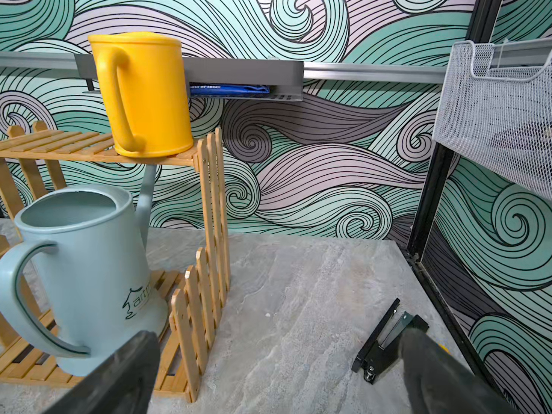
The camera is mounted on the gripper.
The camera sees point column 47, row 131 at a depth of 15.6 inches.
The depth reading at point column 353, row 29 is 20.4 inches.
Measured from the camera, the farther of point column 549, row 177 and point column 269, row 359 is point column 269, row 359.
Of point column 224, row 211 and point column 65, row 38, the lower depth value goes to point column 224, row 211.
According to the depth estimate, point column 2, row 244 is 13.9 inches from the camera.
